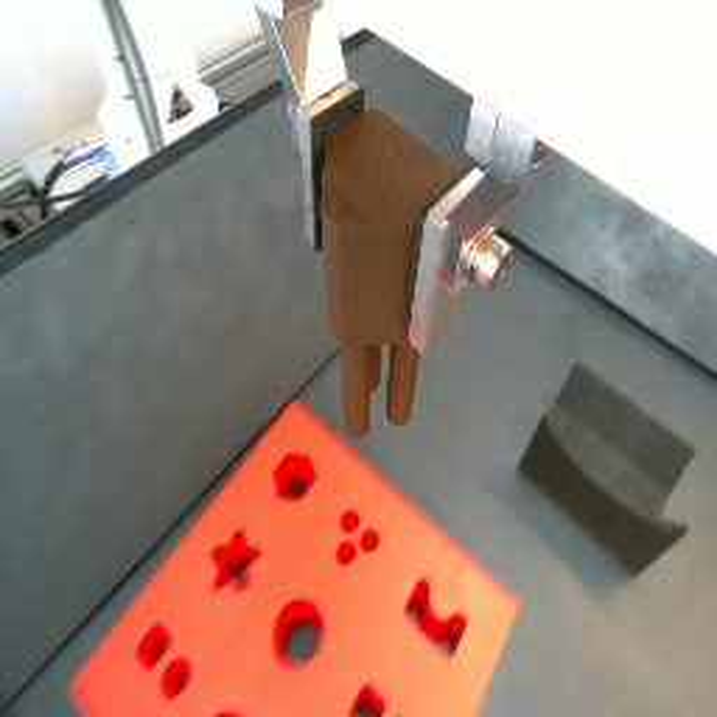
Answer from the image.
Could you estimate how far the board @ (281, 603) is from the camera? 33.0 cm.
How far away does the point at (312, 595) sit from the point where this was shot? 33.3 cm.
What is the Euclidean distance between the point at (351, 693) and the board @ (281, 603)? 6.9 cm.
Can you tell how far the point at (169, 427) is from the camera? 40.4 cm.
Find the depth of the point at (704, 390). 48.4 cm.
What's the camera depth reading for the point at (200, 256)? 41.7 cm.
